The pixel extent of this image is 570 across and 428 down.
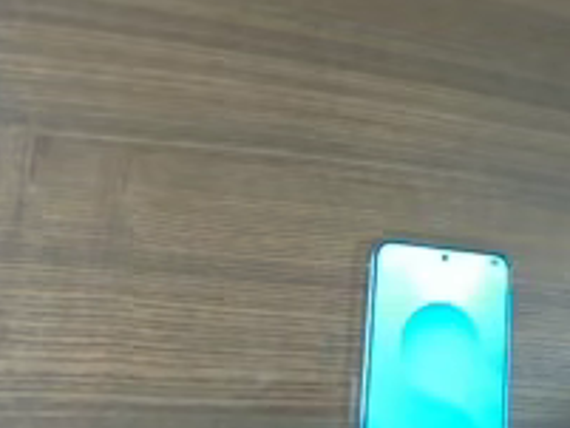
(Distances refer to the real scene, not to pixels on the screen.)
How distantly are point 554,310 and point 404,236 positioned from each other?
3.42 inches

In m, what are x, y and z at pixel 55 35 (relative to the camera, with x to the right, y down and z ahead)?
(-0.093, -0.074, 0.393)

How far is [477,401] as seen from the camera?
41.3cm

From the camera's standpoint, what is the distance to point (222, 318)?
39.4 cm

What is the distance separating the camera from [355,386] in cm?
40.6

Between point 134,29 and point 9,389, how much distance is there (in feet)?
0.507

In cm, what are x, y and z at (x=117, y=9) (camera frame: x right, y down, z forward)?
(-7.0, -8.8, 40.2)

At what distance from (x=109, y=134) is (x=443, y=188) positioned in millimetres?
154

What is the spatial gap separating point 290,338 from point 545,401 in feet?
0.429

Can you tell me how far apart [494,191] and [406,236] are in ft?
0.176

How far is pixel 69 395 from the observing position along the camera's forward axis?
1.224 ft

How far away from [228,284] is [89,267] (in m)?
0.057

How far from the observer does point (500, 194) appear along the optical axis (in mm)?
442

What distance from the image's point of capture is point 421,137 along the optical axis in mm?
434

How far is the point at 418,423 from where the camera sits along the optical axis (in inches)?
15.92

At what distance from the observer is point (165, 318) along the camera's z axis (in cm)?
38.8

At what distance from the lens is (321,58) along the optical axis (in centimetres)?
42.5

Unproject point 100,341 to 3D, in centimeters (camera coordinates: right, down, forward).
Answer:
(-7.1, 5.0, 38.0)
